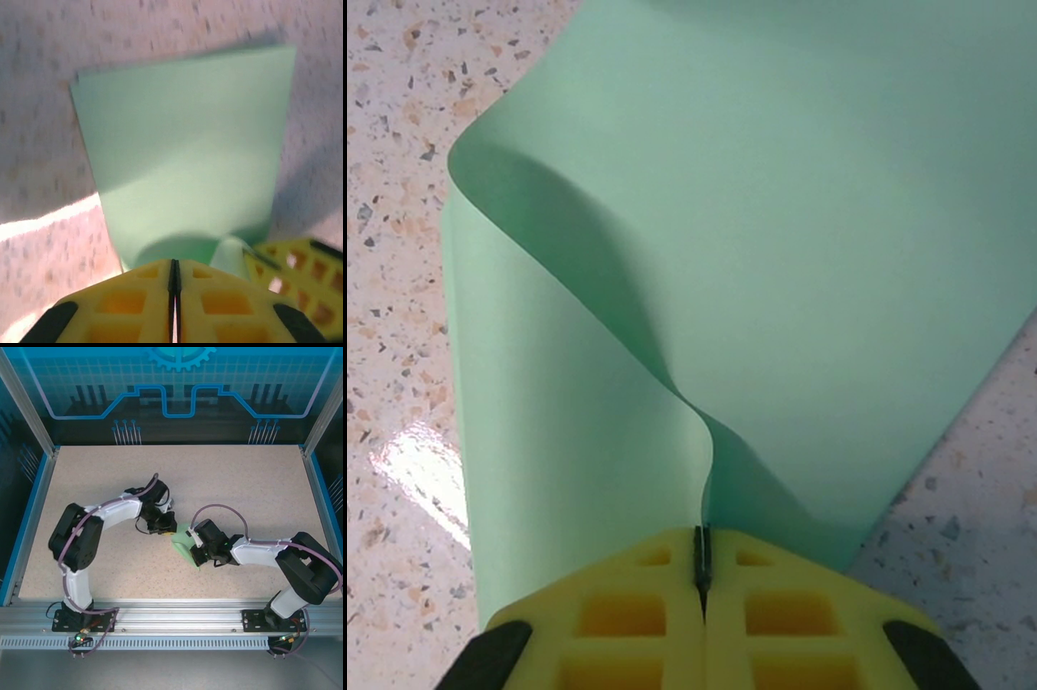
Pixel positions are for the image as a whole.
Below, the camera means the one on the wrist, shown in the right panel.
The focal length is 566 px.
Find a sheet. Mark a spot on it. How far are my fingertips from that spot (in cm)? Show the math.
Where the fingertips would meet: pixel (705, 561), depth ~ 9.3 cm
Sheet: pixel (840, 245), depth ~ 9.6 cm
Ahead = object depth - fingertip depth = 9.6 - 9.3 = 0.3 cm
Right of the fingertips ~ 2.3 cm
Down from the fingertips ~ -5.3 cm
Straight-line distance = sqrt(ahead**2 + right**2 + down**2) = sqrt(0.3**2 + 2.3**2 + (-5.3)**2) = 5.8 cm
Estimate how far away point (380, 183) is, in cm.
11.2
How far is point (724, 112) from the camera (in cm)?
10.2
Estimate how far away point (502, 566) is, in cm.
9.8
